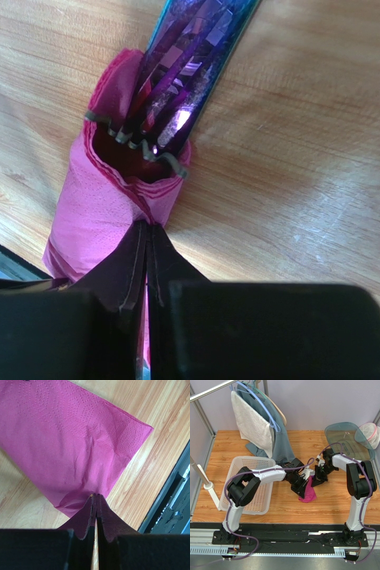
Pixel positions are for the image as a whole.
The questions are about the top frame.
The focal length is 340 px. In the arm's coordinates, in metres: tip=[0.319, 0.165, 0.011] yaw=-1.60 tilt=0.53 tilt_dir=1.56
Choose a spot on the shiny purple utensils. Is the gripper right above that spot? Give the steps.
Shiny purple utensils: at (187, 56)
Spot straight below the gripper: (150, 222)
Error right in the image ≈ 0.014 m
Error up in the image ≈ 0.085 m
Image right, in the arm's axes = (cos(yaw), sin(yaw)) = (cos(-1.60), sin(-1.60)) = (-0.029, -1.000)
Image up, in the arm's axes = (-sin(yaw), cos(yaw)) = (1.000, -0.029)
Move = error right × image right + error up × image up = 0.014 × (-0.029, -1.000) + 0.085 × (1.000, -0.029) = (0.085, -0.016) m
New position = tip + move = (0.319, 0.165) + (0.085, -0.016) = (0.404, 0.149) m
Distance to move = √(0.085² + (-0.016)²) = 0.086 m
Lined up (within 0.02 m)? 0.086 ≥ 0.02, so no
